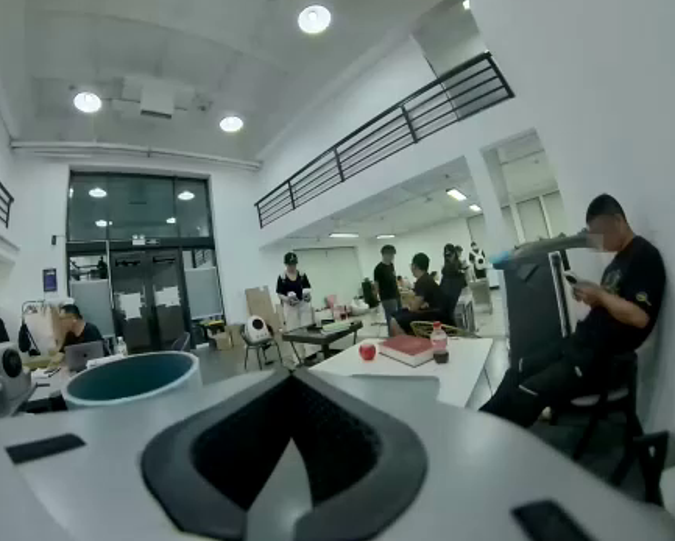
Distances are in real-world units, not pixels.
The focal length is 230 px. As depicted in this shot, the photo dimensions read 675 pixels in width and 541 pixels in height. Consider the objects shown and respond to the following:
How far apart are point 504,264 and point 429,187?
3.46m

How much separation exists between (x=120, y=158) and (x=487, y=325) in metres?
8.63

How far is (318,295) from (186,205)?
474.6 centimetres

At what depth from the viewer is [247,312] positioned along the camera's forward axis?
576.0 cm

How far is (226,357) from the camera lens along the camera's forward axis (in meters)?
4.10

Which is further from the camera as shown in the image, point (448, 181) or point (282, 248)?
point (282, 248)

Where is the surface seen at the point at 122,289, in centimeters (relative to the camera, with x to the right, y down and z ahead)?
(-463.2, 47.6, 380.5)

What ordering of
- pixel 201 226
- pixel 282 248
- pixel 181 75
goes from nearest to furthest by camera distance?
pixel 181 75 < pixel 201 226 < pixel 282 248

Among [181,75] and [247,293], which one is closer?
[181,75]

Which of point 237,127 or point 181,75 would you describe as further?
point 237,127

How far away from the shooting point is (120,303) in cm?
374.4

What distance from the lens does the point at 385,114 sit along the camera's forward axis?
3.60 m

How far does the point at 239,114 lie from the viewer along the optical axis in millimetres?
4905

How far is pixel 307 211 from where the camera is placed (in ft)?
16.32

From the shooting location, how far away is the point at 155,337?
418.4 cm

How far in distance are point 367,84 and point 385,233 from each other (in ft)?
14.99

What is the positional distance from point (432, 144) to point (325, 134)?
247.1 cm

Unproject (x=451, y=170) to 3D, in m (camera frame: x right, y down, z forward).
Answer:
(2.044, -1.704, 3.864)

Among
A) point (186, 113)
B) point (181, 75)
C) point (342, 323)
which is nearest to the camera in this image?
point (342, 323)

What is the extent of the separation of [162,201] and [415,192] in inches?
234.10

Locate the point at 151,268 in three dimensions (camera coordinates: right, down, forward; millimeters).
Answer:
(-4232, 5, 4357)

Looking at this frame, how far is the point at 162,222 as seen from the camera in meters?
4.68

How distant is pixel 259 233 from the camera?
6380 mm
